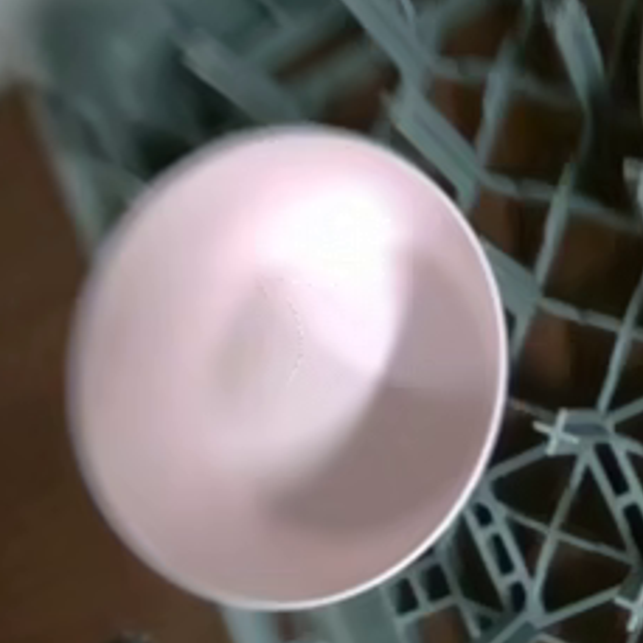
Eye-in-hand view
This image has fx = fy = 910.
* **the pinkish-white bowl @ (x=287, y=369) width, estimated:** 11.7 centimeters
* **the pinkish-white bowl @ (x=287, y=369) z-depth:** 26.3 centimeters
